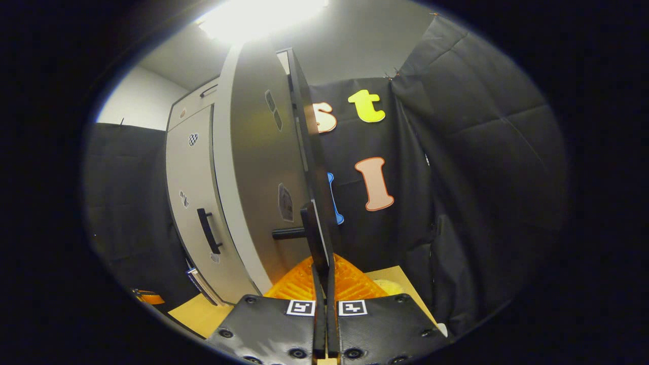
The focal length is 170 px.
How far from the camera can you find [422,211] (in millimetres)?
827

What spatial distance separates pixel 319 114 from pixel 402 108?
1.808ft

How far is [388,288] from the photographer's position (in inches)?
19.12

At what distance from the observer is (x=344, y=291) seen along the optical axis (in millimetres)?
80

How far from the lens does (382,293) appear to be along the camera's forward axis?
0.243 feet

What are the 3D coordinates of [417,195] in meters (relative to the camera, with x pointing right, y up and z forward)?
(0.537, -0.063, 0.844)

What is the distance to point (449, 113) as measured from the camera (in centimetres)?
48.3

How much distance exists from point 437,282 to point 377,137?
109.1cm

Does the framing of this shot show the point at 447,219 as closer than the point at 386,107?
Yes

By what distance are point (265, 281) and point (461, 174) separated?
82.1 cm

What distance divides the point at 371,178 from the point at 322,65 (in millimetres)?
1085

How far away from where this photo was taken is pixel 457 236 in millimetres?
636

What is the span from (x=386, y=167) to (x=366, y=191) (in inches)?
7.78

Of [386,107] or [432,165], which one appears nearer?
[432,165]

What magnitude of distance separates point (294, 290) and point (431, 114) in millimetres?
912

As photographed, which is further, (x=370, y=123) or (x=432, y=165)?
(x=370, y=123)

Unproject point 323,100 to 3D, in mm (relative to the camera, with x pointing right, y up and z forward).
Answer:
(-12, 625, 915)

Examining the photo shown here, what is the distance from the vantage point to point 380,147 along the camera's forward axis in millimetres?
880

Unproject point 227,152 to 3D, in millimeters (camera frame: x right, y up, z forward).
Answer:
(-64, 25, 91)

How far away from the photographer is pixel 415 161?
0.85 meters

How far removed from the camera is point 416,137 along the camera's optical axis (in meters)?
0.84
